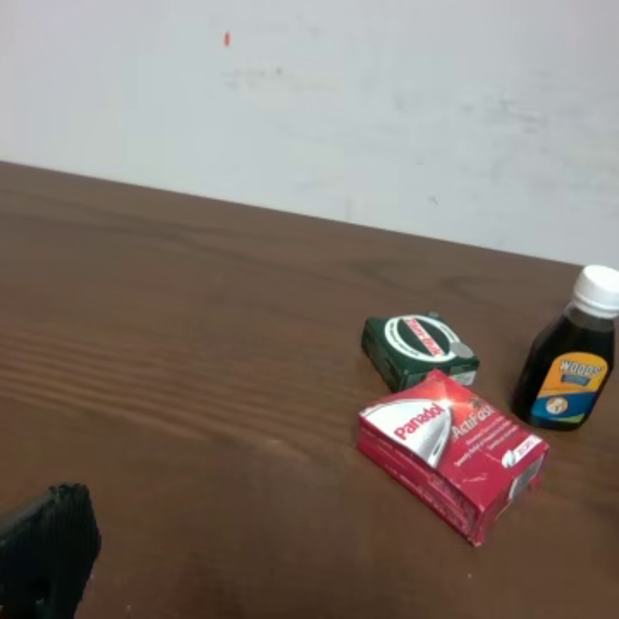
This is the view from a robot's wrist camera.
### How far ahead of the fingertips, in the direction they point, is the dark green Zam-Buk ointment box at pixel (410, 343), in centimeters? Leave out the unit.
27

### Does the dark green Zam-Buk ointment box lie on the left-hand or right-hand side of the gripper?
right

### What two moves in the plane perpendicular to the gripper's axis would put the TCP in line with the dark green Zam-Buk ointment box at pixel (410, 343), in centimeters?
right: 4; down: 12

